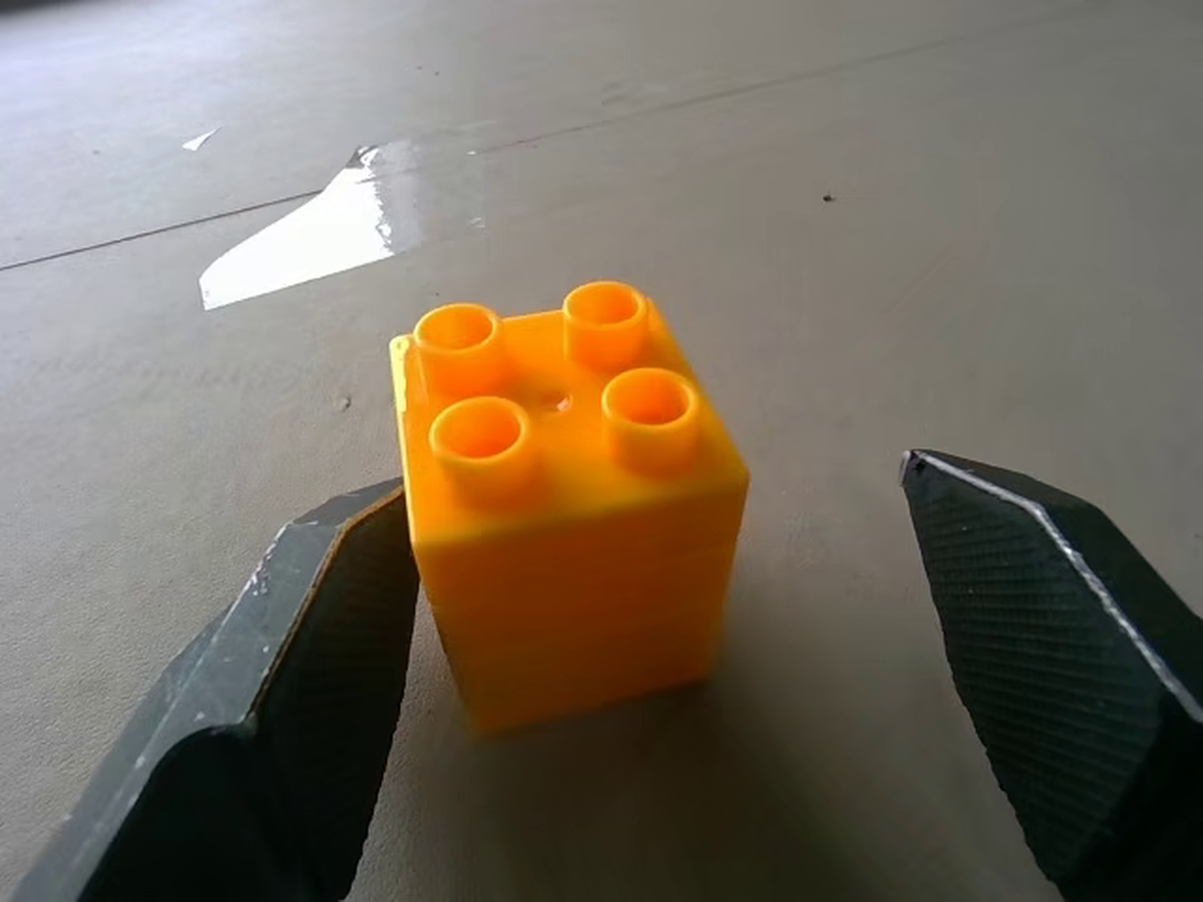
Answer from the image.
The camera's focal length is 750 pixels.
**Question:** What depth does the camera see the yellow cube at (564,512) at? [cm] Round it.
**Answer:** 7

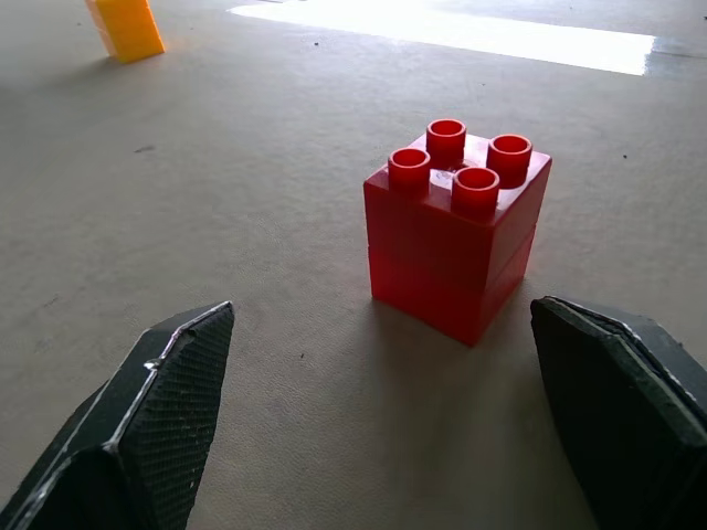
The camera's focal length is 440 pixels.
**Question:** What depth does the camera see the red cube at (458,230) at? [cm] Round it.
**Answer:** 9

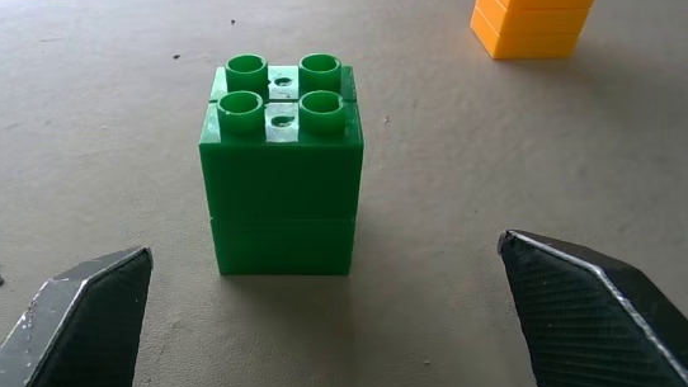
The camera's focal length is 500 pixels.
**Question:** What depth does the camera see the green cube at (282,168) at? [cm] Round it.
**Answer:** 10

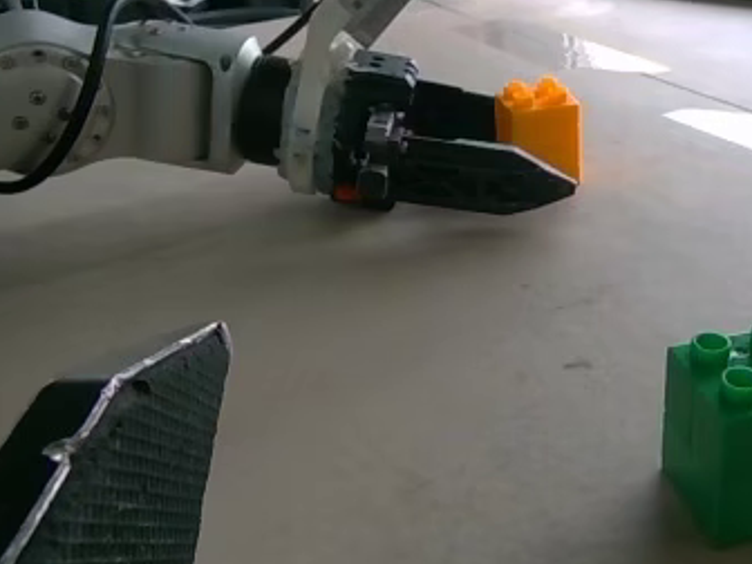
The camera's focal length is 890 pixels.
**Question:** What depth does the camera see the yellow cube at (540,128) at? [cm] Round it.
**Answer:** 37

